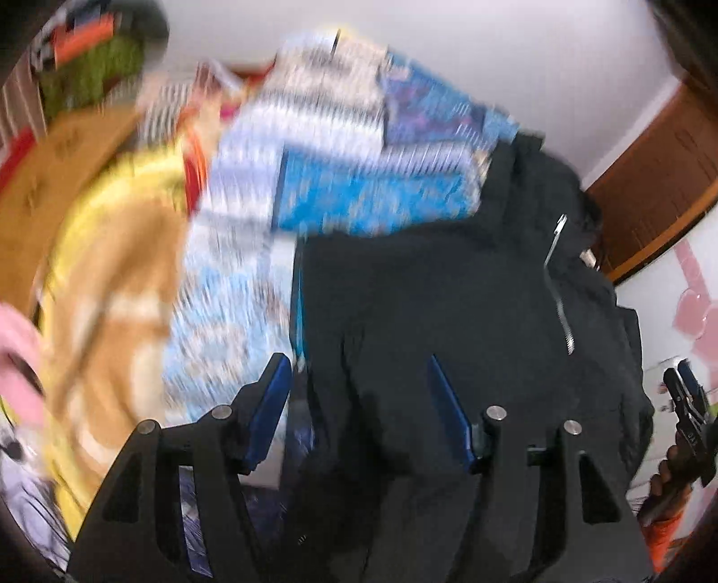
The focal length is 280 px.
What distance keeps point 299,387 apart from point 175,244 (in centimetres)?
18.0

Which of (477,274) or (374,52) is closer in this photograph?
(477,274)

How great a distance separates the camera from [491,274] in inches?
10.69

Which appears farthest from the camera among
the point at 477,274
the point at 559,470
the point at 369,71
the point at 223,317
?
the point at 369,71

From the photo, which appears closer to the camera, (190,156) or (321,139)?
(190,156)

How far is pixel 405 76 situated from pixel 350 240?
1.570ft

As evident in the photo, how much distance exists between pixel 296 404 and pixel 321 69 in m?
0.507

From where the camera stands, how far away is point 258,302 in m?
0.243

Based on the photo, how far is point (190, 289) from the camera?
8.57 inches

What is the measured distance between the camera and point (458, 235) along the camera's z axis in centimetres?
28.6

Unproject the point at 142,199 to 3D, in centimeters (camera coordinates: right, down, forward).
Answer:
(-21.7, -9.0, 20.0)

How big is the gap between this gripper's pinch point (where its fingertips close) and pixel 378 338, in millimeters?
97

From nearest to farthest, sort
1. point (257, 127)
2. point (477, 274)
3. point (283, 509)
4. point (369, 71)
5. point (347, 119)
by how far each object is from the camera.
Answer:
point (283, 509) < point (477, 274) < point (257, 127) < point (347, 119) < point (369, 71)

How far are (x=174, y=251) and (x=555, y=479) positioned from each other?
298 mm

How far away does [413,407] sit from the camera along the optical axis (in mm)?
196

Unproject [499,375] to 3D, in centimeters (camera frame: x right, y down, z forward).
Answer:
(12.2, 7.5, 21.0)

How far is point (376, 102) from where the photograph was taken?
388 millimetres

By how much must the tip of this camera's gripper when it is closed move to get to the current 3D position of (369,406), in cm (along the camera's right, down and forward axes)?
(0.8, 5.6, 6.8)

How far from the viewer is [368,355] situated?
8.64 inches

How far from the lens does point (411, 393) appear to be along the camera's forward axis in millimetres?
203

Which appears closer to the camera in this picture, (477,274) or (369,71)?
(477,274)

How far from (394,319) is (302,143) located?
0.260 m

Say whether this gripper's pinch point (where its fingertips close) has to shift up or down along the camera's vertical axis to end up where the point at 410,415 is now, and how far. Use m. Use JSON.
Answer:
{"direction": "down", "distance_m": 0.061}

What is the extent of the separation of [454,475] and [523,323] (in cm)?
16.4

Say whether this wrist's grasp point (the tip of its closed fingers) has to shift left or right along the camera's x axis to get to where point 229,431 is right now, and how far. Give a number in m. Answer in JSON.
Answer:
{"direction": "left", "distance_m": 0.038}

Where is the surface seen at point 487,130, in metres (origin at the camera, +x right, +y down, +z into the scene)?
(0.336, -0.421, 0.583)

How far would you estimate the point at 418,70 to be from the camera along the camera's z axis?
0.552 meters
